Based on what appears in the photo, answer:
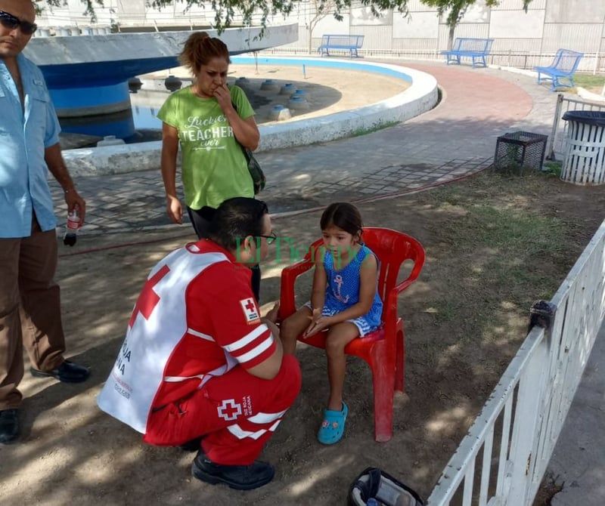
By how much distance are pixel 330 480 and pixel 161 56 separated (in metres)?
11.0

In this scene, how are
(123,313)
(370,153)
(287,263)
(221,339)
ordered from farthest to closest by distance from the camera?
(370,153)
(287,263)
(123,313)
(221,339)

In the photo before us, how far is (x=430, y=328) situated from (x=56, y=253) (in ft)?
7.77

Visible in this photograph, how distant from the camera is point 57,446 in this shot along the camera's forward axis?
2785 millimetres

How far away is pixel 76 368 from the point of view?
329cm

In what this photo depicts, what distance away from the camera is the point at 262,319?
2.65 m

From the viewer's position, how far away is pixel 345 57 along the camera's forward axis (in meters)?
27.0

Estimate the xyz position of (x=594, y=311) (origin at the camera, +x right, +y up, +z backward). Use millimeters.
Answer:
(1587, -319, -3076)

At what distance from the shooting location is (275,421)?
8.17 ft

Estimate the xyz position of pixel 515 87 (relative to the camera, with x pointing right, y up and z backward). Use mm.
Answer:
(6043, 4712, -16047)

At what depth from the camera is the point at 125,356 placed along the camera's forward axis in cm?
227

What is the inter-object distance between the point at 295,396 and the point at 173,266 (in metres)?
0.81

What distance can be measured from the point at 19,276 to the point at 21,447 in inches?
33.7

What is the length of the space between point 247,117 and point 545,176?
520 cm

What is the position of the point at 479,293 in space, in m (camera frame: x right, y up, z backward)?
(1.33, -0.30, -4.24)

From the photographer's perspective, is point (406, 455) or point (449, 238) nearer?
point (406, 455)

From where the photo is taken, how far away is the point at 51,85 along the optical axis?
1311 cm

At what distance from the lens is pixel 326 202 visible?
6.58m

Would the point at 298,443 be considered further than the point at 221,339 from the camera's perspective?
Yes

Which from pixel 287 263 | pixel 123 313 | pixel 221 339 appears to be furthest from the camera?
pixel 287 263

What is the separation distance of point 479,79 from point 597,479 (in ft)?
56.7

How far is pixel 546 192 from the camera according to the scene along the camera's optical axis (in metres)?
6.61

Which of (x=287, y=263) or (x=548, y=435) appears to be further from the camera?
(x=287, y=263)
